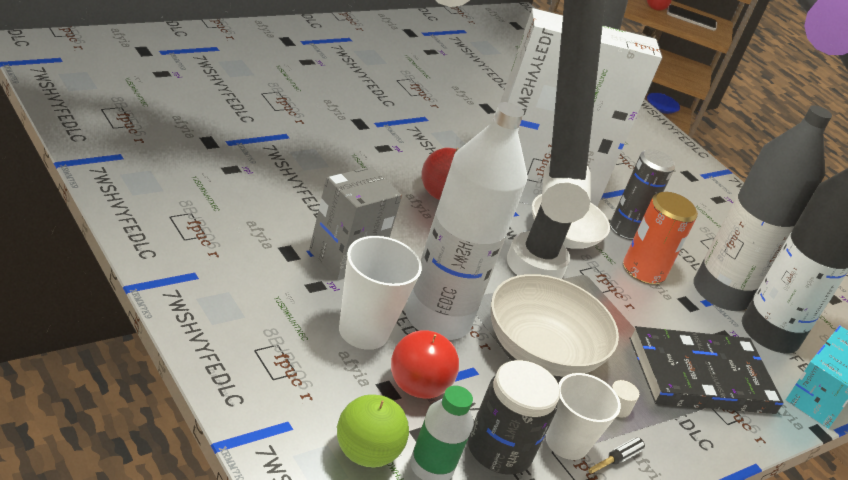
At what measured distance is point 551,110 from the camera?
59.54 inches

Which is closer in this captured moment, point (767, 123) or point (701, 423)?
point (701, 423)

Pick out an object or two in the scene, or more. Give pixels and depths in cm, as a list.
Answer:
- bottle (764, 213): 142.9 cm

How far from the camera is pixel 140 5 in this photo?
5.659 feet

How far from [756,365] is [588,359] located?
0.786ft

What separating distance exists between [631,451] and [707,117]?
102.96 inches

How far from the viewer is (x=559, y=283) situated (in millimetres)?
1392

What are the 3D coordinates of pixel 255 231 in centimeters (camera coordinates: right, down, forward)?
(-22.0, -1.1, 139.8)

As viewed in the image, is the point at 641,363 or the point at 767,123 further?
the point at 767,123

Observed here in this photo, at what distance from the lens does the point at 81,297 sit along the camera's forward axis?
6.754 feet

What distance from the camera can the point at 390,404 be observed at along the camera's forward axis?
111.9 centimetres

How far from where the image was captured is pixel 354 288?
1219mm

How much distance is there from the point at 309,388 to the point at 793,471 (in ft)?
5.07

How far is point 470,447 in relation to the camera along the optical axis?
3.874 feet

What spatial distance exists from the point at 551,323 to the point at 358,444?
39.0cm

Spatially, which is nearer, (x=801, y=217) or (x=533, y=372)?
(x=533, y=372)

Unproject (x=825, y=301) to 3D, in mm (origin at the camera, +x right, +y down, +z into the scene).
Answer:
(537, 82, 1428)

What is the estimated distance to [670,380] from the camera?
4.384ft
